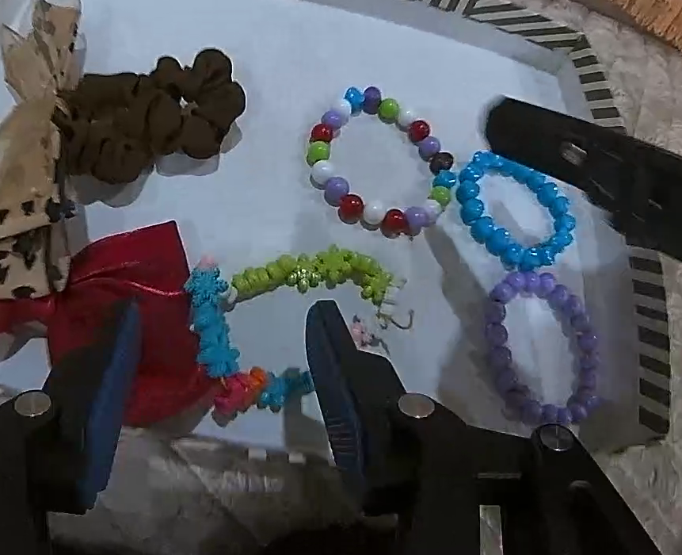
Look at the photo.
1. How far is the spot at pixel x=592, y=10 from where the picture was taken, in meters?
0.340 m
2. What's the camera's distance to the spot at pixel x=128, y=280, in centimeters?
14.2 cm
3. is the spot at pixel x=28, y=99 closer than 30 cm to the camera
yes
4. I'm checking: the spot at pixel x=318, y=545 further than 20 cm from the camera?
no
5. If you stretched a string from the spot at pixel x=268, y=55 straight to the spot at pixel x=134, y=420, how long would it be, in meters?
0.174 m
